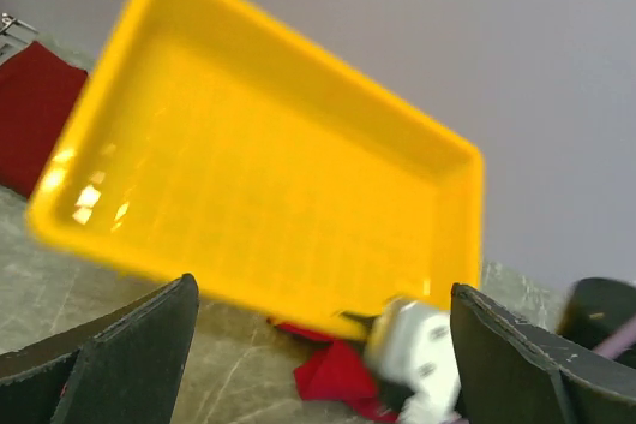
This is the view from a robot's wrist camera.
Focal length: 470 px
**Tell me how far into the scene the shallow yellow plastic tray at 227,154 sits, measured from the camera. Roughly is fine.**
41 cm.

